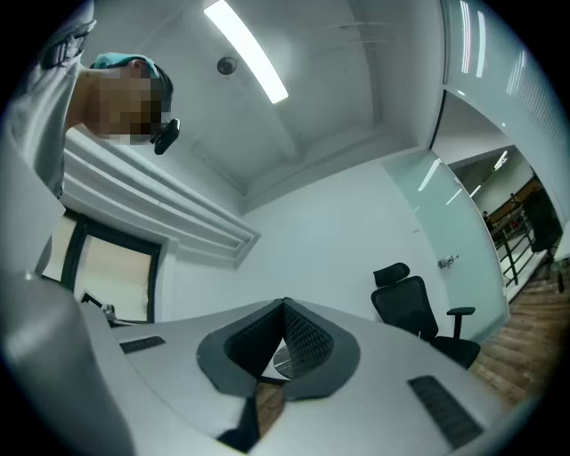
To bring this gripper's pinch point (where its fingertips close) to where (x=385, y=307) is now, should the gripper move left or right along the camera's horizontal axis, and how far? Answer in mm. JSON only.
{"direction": "right", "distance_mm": 804}

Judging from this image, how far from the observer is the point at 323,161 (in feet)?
7.00

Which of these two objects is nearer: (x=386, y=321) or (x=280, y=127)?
(x=386, y=321)

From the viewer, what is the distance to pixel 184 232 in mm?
1368

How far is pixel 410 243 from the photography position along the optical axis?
1.09m

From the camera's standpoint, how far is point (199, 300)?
127.3 cm

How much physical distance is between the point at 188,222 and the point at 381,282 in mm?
2071

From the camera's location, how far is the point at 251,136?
1862 mm

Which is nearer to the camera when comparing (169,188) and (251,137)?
(169,188)

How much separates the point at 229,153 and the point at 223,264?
1789 mm

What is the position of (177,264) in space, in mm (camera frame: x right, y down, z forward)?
(-1152, 361, 1194)

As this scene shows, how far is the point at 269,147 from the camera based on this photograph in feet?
6.91

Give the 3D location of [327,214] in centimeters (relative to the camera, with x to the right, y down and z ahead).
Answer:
(51.5, -19.9, 161.2)

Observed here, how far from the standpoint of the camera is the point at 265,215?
2.04 m

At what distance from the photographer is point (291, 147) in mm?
2064

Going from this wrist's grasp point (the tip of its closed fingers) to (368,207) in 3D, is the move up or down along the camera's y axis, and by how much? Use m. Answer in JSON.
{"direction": "up", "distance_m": 0.314}

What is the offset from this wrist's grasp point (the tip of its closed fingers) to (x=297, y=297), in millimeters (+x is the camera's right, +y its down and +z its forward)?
(145, 690, 1301)

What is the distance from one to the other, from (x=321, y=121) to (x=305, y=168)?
891mm

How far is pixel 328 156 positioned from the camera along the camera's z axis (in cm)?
208.6

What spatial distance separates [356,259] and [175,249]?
1.92 metres

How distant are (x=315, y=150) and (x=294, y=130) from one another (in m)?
0.53

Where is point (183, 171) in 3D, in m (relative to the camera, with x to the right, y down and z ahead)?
(-1.396, -0.811, 1.509)

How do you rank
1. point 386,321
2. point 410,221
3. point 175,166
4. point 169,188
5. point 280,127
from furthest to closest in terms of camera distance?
point 280,127 > point 175,166 > point 410,221 > point 169,188 > point 386,321

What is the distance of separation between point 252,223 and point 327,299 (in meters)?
1.50

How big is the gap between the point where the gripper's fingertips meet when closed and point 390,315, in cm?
123.7

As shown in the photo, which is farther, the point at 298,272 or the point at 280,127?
the point at 280,127

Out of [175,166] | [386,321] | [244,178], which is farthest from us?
[244,178]
